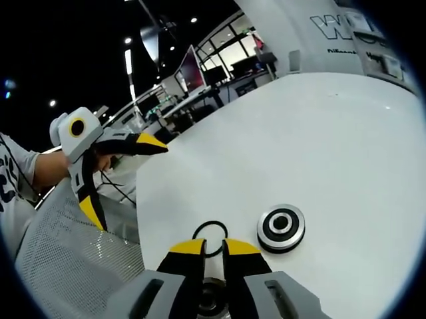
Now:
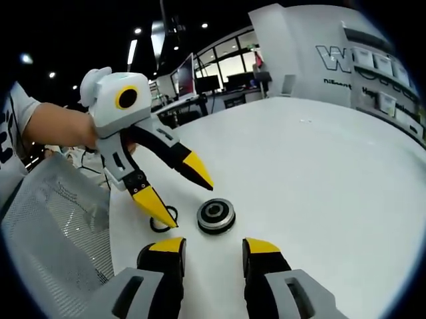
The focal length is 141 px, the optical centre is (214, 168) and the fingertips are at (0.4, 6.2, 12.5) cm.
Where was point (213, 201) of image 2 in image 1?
[276, 211]
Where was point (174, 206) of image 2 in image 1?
[221, 221]
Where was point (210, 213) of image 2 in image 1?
[276, 228]
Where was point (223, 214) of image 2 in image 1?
[292, 227]
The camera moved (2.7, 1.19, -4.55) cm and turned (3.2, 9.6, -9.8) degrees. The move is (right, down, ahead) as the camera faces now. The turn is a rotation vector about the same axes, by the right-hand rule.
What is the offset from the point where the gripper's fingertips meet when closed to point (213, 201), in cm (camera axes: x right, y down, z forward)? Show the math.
Same point in image 1: (276, 211)
Lens distortion: too large to triangulate
Estimated depth ≈ 16.2 cm
Right of the camera = (x - centre x) · depth / focal length = (213 - 214) · 16.2 / 141 = -0.1 cm
Down from the camera = (y - centre y) · depth / focal length = (201 - 168) · 16.2 / 141 = 3.8 cm
From the fingertips = (right, down, depth) - fingertips = (-0.1, 3.8, 16.2) - (0.4, 6.2, 12.5) = (-0.5, -2.4, 3.7) cm
Between the fingers? no
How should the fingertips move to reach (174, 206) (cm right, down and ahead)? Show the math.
Same point in image 1: (221, 221)
Lens distortion: small
Without the rotation = (221, 221) rotated by (-3.2, -9.6, 9.8) degrees = (187, 229)
Parallax in y = 229 - 206 = 23 px
Pixels from centre = 229 - 168 = 61 px
Depth = (focal length · move down - pixels from centre · move ahead) / parallax = (141 · 1.19 - 61 · (-4.55)) / 23 = (167.79 - (-277.55)) / 23 = 445.34 / 23 = 19.4 cm
Right of the camera ≈ -5.8 cm
Down from the camera ≈ 5.4 cm
From the fingertips = (right, down, depth) - fingertips = (-5.8, 5.4, 19.4) - (0.4, 6.2, 12.5) = (-6.2, -0.8, 6.9) cm
Between the fingers? no
